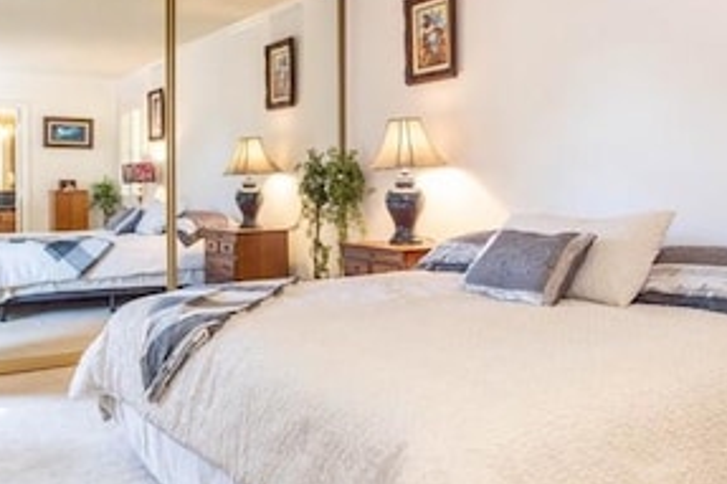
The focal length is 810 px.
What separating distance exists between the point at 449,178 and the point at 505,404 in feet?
9.86

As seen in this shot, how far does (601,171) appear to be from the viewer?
12.2 feet

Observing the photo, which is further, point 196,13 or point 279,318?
point 196,13

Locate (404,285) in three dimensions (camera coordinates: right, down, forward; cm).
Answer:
(17, 17, 325)

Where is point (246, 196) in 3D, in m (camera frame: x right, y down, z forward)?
(-0.74, -0.30, 5.24)

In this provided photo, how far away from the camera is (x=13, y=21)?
457 centimetres

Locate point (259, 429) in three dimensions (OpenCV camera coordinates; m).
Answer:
(-0.25, 0.46, 2.07)

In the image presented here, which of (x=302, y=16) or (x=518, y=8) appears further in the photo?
(x=302, y=16)

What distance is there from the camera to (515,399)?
69.5 inches

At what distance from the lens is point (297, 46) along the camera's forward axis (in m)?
5.37

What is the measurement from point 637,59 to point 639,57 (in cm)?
2

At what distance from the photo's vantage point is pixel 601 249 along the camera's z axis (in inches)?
116

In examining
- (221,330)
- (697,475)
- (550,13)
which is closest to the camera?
(697,475)

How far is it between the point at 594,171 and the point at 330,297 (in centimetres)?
154

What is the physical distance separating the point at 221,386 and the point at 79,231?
2900 mm

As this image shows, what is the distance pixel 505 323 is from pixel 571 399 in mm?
707

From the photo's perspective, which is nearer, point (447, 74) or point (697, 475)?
point (697, 475)

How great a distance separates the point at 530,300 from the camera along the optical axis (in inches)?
111

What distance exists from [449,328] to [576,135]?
5.87 feet

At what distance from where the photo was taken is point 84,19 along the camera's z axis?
15.7 feet

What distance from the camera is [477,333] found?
7.69 feet

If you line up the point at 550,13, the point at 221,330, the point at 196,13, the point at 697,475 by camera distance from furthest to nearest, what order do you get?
1. the point at 196,13
2. the point at 550,13
3. the point at 221,330
4. the point at 697,475

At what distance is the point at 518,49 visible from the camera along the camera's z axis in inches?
163
